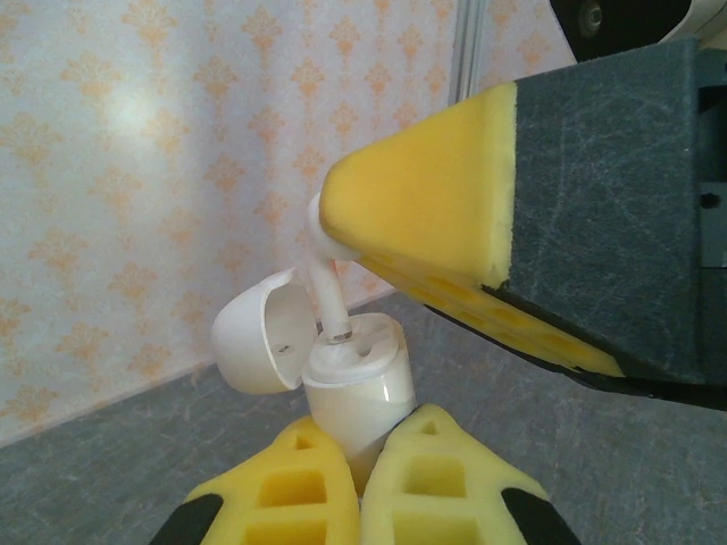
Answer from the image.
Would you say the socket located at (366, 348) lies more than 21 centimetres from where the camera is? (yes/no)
No
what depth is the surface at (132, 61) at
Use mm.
508 millimetres
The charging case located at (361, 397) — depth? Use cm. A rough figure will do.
8 centimetres
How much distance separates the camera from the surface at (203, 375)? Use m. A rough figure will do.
0.66 metres
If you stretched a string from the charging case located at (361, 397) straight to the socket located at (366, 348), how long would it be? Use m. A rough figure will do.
0.01 metres
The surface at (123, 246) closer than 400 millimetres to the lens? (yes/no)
No
